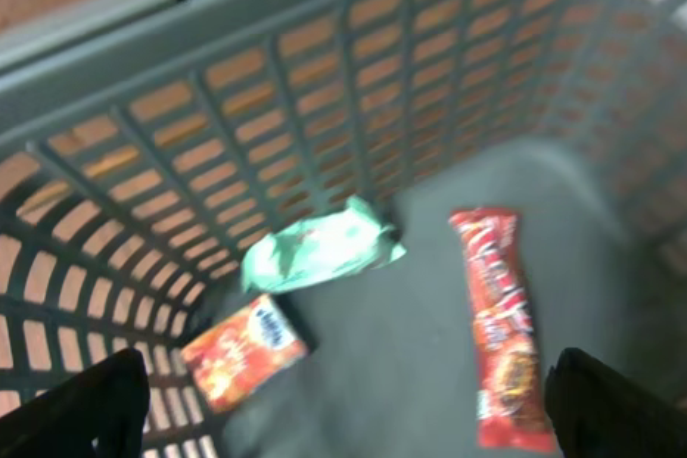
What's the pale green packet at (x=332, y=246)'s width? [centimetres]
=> 4.7
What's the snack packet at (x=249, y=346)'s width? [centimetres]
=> 5.0
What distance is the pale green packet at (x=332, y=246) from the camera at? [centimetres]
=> 35.0
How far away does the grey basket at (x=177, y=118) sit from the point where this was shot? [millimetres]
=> 228
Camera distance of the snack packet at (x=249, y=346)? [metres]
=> 0.340
